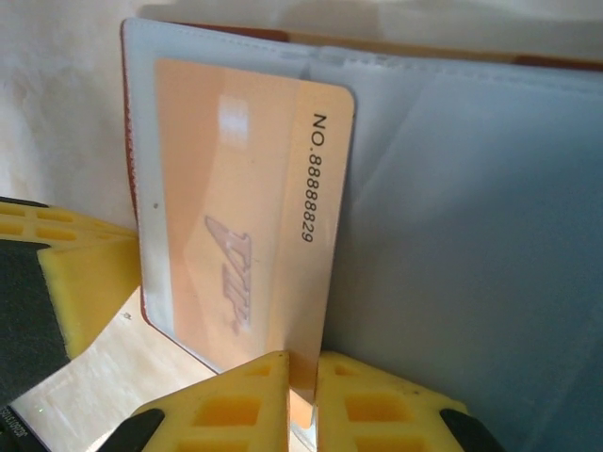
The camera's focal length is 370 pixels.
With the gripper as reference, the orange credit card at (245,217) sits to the left.
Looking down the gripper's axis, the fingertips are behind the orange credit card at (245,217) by 1 cm.
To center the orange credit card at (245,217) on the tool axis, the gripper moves 1 cm to the left and 4 cm up.
